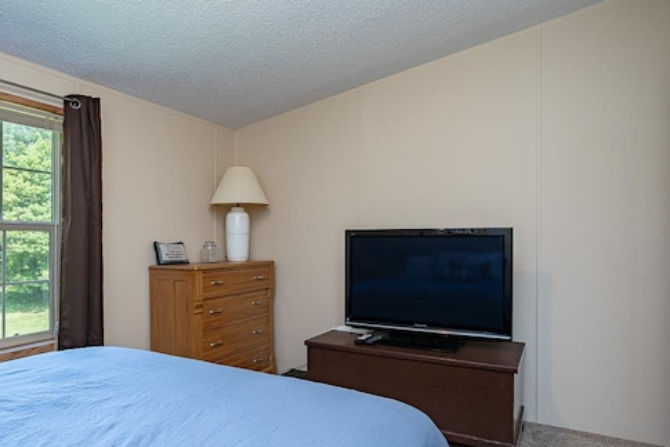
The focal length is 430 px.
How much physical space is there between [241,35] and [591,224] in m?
2.31

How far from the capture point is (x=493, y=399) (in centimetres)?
222

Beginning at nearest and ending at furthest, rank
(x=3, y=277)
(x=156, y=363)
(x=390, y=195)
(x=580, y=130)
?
(x=156, y=363)
(x=3, y=277)
(x=580, y=130)
(x=390, y=195)

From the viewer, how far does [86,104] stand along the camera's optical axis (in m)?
2.50

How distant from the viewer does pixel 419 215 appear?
3105 mm

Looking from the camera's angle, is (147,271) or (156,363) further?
(147,271)

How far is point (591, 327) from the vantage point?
2613 mm

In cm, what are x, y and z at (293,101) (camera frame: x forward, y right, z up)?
(344, -34, 97)

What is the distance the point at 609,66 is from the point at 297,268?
2494mm

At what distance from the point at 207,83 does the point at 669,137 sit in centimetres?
277

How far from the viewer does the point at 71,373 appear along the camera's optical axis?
55.6 inches

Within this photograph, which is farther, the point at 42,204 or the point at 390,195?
the point at 390,195

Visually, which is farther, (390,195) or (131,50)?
(390,195)

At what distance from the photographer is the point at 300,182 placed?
3.58 meters

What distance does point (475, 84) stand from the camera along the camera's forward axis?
9.72 feet

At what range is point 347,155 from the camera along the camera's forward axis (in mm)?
3387

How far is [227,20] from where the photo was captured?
87.0 inches

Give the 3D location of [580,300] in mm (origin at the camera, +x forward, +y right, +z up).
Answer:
(2647, 1479, -468)

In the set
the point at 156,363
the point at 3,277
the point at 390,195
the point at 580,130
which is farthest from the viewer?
the point at 390,195

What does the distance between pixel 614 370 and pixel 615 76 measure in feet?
5.63

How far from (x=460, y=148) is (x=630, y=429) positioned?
1.96m

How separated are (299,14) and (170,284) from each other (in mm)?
1902

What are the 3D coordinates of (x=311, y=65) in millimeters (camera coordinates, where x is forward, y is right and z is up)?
(2863, -163, 1039)
